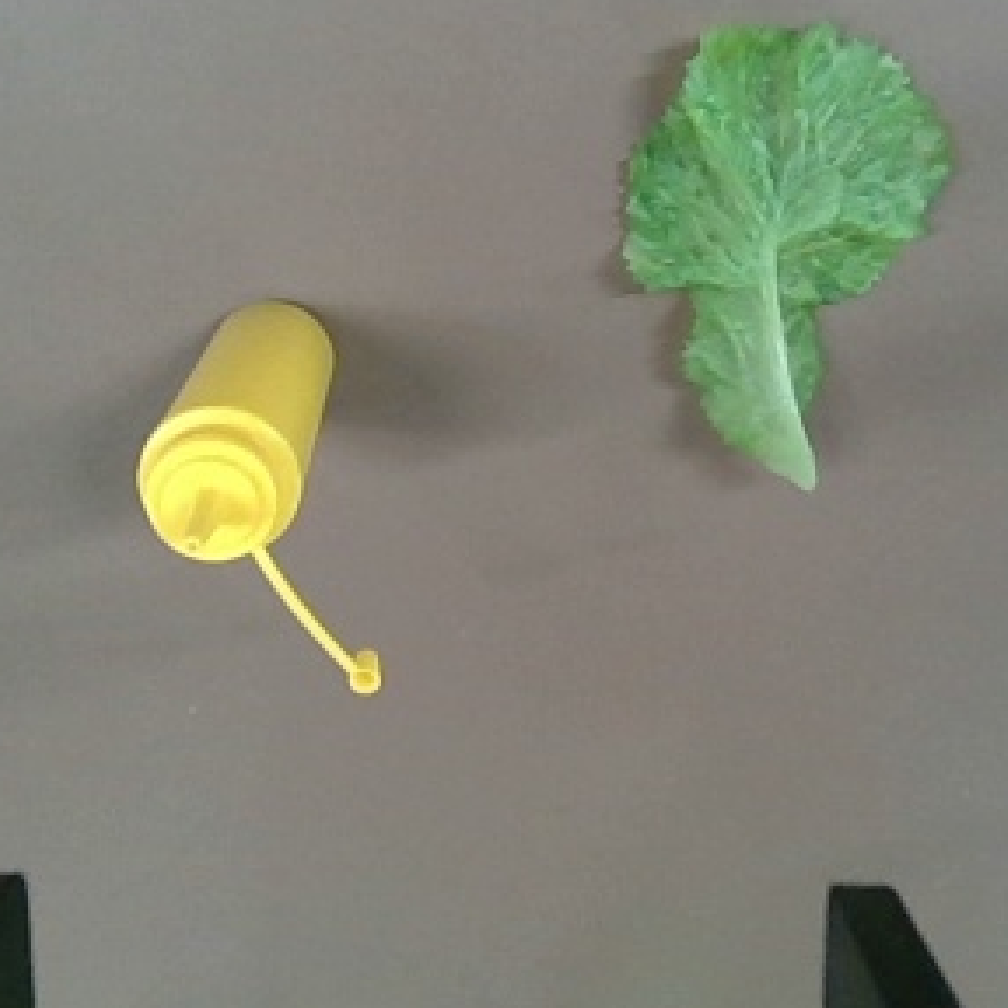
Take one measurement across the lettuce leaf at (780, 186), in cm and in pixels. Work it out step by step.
Physical size ~ 14.1 cm
Edge pixels: (694, 386), (846, 36)
Size in the image = sqrt((846 - 694)**2 + (386 - 36)**2) = 382 px
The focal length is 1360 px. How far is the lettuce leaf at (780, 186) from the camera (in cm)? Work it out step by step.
Distance from the camera = focal length * physical size / size in the image = 1360 * 14.1 / 382 = 50.2 cm
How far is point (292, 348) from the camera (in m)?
0.476
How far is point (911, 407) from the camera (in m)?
0.552
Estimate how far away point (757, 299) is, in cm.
50.7
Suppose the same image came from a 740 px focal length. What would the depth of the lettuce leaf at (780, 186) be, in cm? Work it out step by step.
Distance from the camera = focal length * physical size / size in the image = 740 * 14.1 / 382 = 27.3 cm
